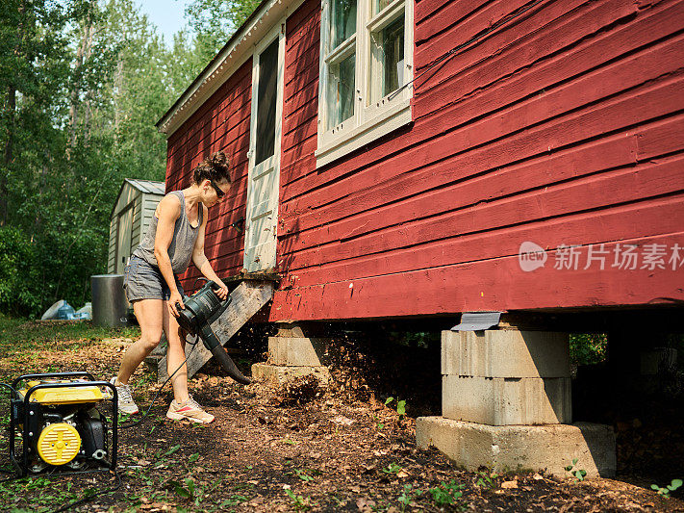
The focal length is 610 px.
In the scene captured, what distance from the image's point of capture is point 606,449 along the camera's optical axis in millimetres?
3734

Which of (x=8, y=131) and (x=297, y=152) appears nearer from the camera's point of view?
(x=297, y=152)

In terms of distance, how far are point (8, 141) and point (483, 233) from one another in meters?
26.5

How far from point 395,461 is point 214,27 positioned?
28478 mm

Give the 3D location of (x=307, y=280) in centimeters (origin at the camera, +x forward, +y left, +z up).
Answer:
(644, 36, -25)

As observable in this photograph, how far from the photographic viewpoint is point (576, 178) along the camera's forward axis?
3.43m

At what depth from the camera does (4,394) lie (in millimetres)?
6280

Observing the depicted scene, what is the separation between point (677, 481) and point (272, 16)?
694cm

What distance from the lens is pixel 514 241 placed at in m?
3.80

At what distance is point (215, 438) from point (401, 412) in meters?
1.58

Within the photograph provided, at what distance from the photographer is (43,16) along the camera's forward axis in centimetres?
2456

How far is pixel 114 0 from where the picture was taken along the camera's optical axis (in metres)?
42.1

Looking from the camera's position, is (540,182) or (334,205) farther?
(334,205)

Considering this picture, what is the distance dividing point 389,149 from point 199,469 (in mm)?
2909

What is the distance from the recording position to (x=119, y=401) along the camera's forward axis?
471 cm

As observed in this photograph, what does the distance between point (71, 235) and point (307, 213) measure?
19538mm

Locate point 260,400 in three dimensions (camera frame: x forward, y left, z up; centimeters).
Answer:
(589, 78, -138)

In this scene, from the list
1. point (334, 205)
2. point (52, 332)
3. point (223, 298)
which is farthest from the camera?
point (52, 332)

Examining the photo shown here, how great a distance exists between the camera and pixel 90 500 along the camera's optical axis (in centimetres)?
317

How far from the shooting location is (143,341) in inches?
185

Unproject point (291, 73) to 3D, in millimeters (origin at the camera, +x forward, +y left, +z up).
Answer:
(7318, 595, 2176)

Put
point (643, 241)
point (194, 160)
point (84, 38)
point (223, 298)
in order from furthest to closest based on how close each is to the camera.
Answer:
point (84, 38) → point (194, 160) → point (223, 298) → point (643, 241)

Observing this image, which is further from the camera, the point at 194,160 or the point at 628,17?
the point at 194,160
